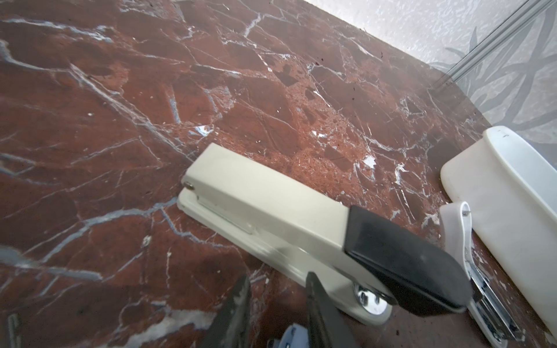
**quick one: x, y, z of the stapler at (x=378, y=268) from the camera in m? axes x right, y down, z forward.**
(0.043, 0.039, 0.085)

